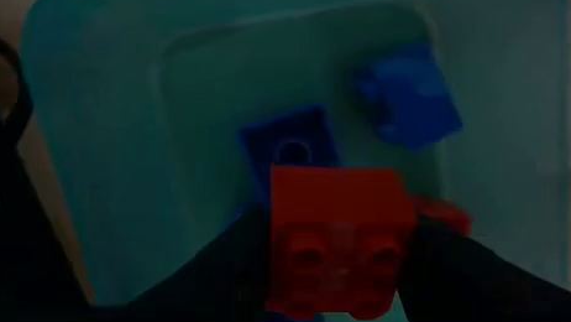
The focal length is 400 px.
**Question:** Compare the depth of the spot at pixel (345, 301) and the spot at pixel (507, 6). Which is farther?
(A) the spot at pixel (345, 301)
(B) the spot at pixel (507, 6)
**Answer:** B

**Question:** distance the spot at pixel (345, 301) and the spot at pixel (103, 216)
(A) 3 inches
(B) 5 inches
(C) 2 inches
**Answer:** B

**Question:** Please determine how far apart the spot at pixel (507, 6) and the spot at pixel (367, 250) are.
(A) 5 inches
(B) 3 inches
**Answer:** A

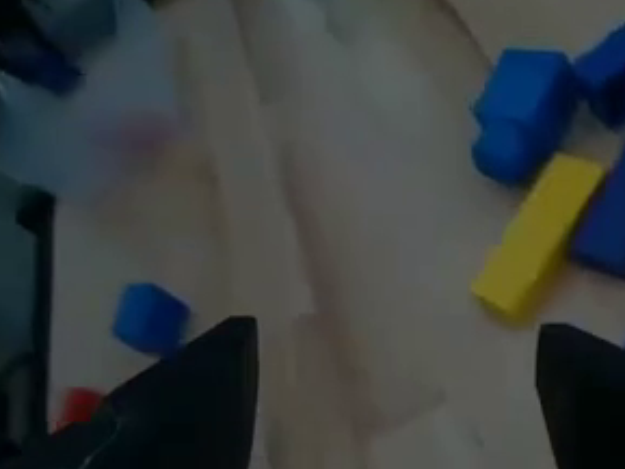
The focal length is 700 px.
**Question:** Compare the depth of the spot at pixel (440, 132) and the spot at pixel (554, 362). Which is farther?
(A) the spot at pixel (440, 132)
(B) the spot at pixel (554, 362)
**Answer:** A

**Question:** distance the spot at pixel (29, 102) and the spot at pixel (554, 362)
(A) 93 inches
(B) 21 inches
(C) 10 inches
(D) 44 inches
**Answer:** B

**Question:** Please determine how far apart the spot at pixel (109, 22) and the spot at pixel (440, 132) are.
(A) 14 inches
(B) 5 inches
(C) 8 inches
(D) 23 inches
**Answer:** A

